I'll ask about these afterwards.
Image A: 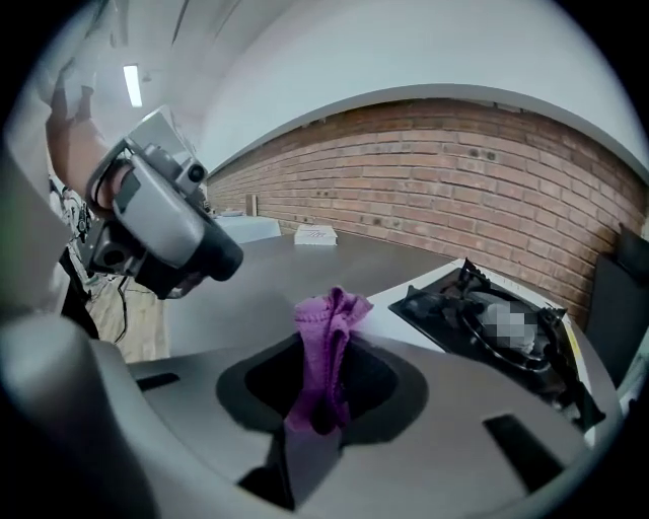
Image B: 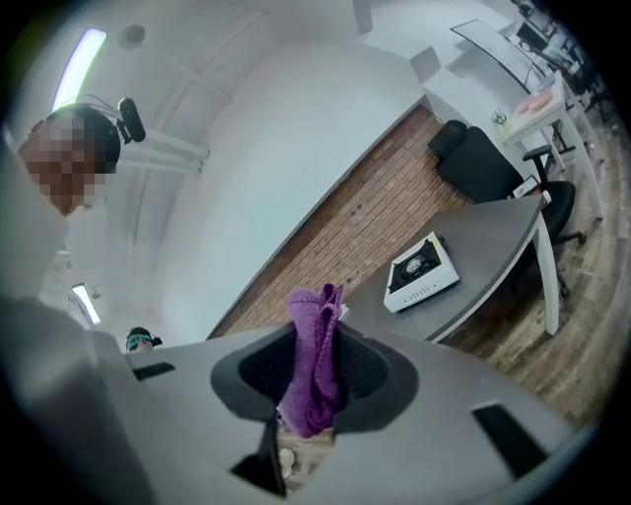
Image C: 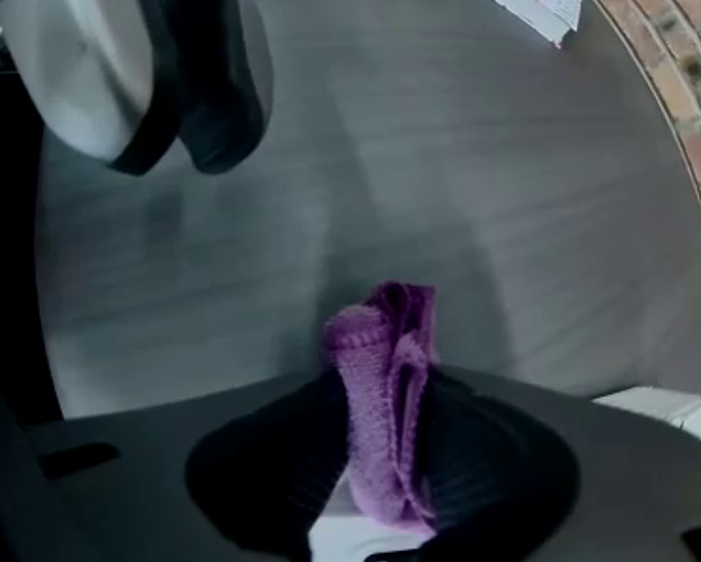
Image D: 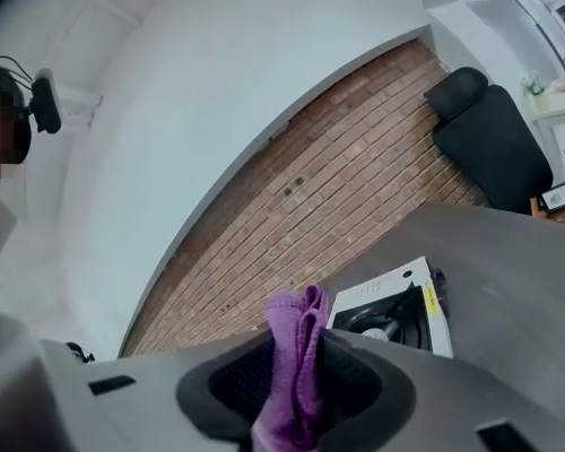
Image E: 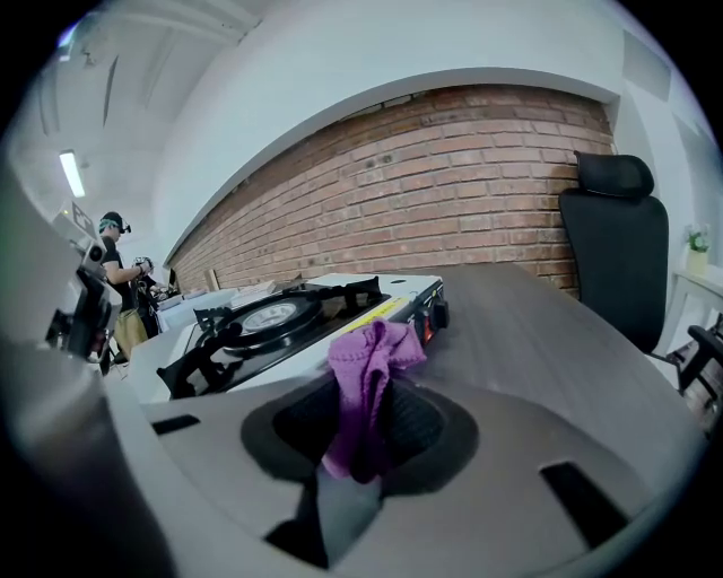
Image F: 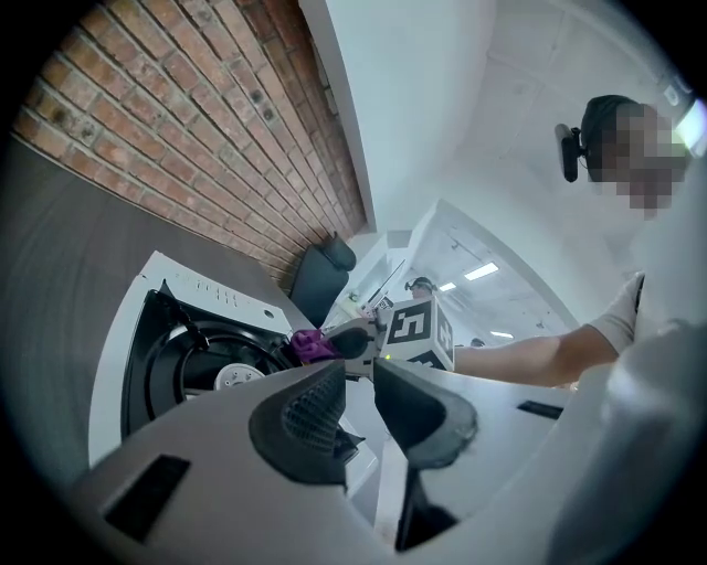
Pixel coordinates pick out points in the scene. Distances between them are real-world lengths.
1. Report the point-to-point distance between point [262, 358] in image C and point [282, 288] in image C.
About 44 millimeters.
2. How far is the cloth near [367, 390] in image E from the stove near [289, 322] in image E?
About 98 millimeters.
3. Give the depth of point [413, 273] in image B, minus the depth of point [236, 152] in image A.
-801 millimeters.
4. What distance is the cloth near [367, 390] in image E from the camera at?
About 89 millimeters.
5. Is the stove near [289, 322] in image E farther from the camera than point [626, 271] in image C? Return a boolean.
False
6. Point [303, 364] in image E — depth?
About 102 millimeters.
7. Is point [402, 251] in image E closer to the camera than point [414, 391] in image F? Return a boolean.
False
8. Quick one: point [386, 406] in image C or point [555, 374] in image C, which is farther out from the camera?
Point [555, 374] in image C.
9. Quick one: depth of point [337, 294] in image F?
About 1271 millimeters.
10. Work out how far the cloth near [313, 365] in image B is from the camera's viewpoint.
About 87 millimeters.
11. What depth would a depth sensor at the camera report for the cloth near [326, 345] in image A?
About 87 millimeters.
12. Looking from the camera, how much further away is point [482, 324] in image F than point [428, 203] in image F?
About 3814 millimeters.
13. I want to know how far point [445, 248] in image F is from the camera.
About 3753 millimeters.
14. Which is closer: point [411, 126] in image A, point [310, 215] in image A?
Point [411, 126] in image A.
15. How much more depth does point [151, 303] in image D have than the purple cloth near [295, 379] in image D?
About 1087 millimeters.
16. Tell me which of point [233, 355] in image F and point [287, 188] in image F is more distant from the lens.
Point [287, 188] in image F.
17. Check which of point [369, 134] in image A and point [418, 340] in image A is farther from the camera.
Point [369, 134] in image A.
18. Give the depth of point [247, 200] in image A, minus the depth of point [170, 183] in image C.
1287 millimeters.
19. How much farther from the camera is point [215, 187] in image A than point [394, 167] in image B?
1435 millimeters.
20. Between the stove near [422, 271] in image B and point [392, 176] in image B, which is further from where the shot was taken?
Point [392, 176] in image B.
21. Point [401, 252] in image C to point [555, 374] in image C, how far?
About 165 millimeters.
